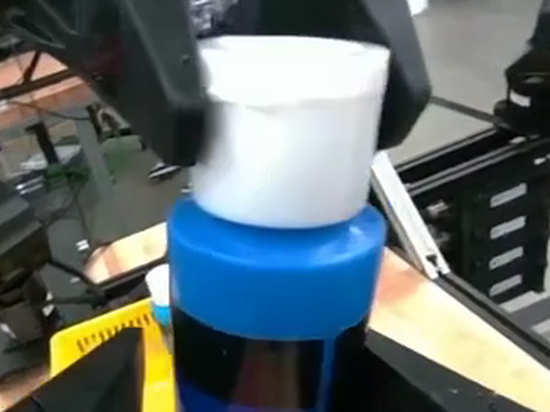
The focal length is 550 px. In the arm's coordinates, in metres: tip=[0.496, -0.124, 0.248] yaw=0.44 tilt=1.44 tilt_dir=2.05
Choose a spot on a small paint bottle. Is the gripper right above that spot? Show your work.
Small paint bottle: at (272, 338)
Where the gripper would land: (249, 353)
Offset right in the image ≈ 0.006 m
Offset up in the image ≈ -0.026 m (measured in the arm's xy plane; from this camera angle, the point appears above the landing spot)
Image right, in the arm's axes = (cos(yaw), sin(yaw)) = (cos(0.44), sin(0.44)) = (0.905, 0.426)
Image up, in the arm's axes = (-sin(yaw), cos(yaw)) = (-0.426, 0.905)
Move = offset right × image right + offset up × image up = 0.006 × (0.905, 0.426) + (-0.026) × (-0.426, 0.905) = (0.017, -0.021) m
New position = tip + move = (0.496, -0.124) + (0.017, -0.021) = (0.513, -0.145) m
Length of the move = √(0.017² + (-0.021)²) = 0.027 m
Lined up (within 0.02 m)? 0.027 ≥ 0.02, so no
